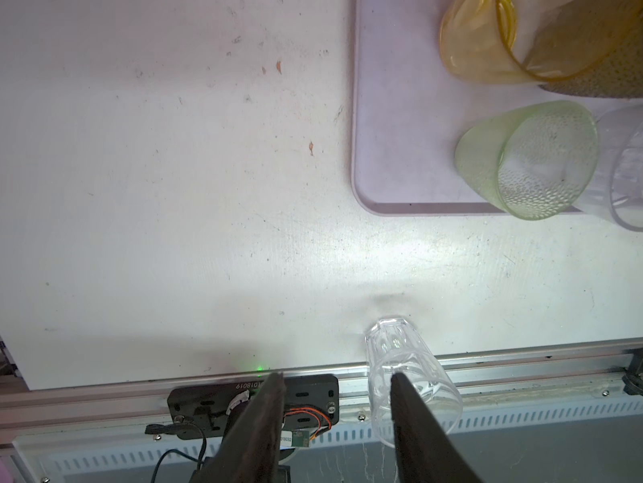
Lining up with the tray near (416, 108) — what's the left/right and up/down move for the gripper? right by 2.8in, up by 3.0in
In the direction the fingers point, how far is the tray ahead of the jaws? around 7.7in
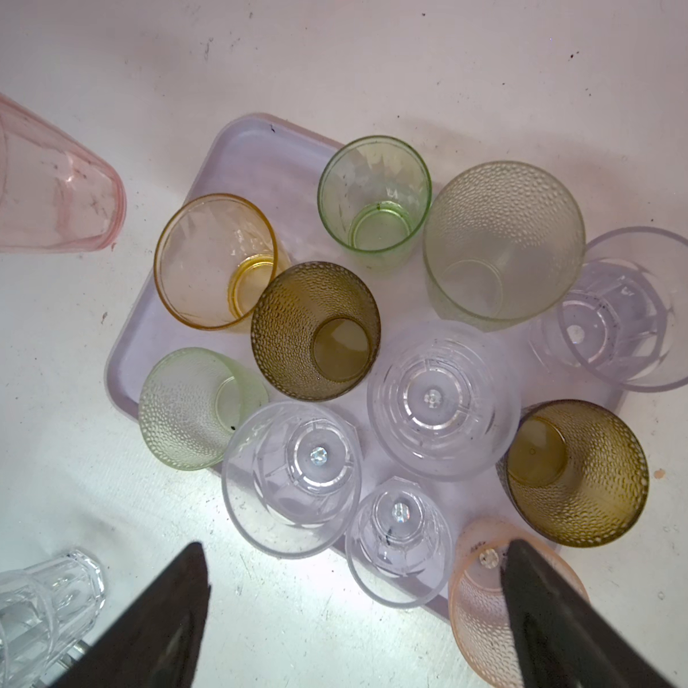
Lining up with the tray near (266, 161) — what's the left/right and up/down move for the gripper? left by 3.2in, up by 2.8in
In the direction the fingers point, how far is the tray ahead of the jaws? around 12.6in
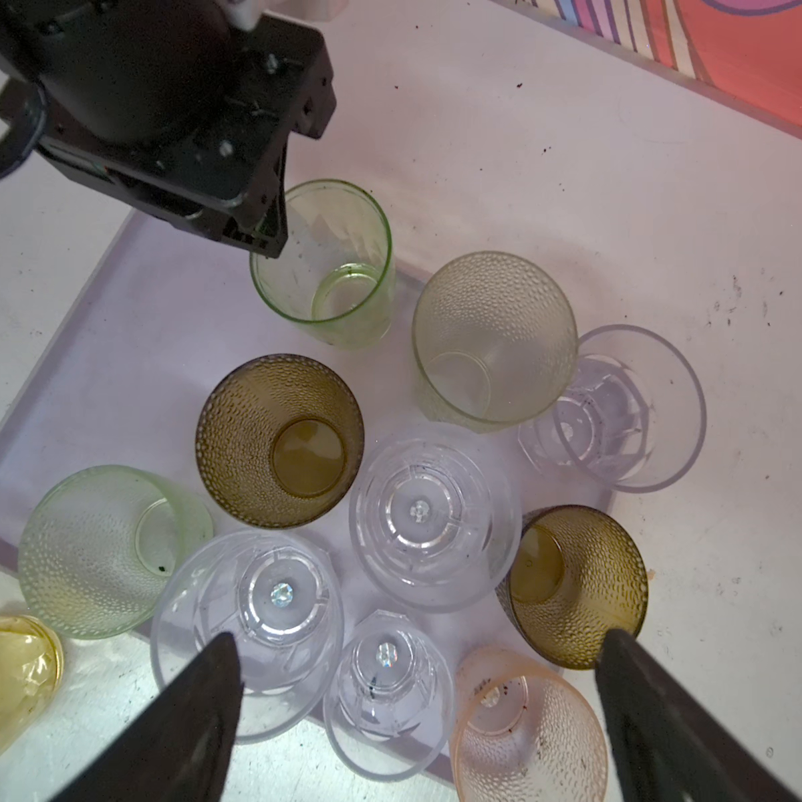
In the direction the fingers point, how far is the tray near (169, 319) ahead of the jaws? around 9.5in
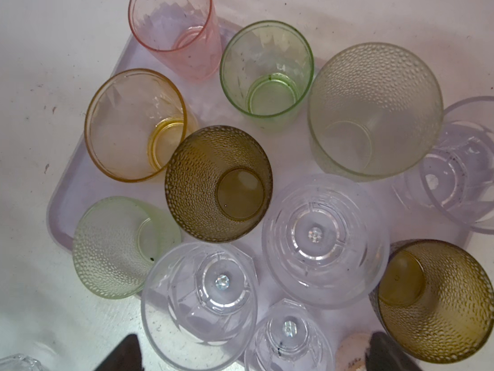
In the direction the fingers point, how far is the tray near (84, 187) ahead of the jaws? around 9.1in
